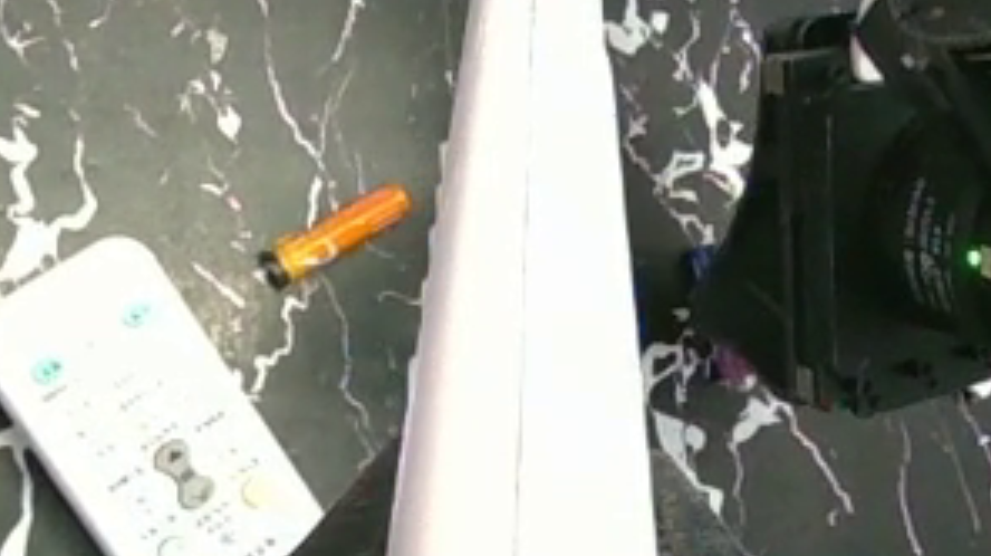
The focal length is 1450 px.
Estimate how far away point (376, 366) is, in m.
0.405
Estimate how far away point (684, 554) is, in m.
0.110
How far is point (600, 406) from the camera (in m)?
0.100
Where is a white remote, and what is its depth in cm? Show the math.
Location: (112, 383)
Edge pixels: (57, 488), (229, 371)
Apparent span = sqrt((229 - 57)^2 + (488 - 371)^2) = 208 px
Real span ≈ 4.9 cm
Depth = focal length * real span / apparent span = 1450 * 4.9 / 208 = 34.2 cm
